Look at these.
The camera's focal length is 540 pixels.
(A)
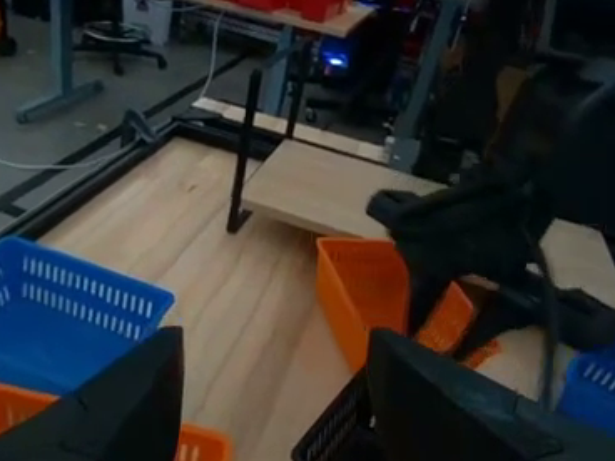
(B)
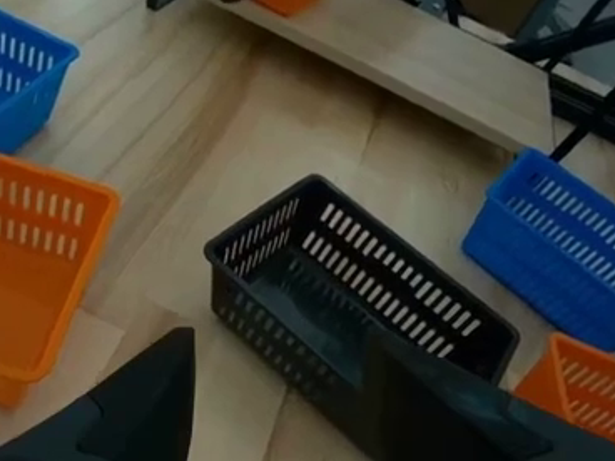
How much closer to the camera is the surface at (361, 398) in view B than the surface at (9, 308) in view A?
14.9 cm.
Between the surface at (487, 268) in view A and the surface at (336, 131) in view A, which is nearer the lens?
The surface at (487, 268) in view A.
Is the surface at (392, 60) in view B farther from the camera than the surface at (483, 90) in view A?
No.
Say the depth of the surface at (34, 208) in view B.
27.2 cm.
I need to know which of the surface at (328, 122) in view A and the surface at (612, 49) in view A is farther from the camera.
The surface at (328, 122) in view A.
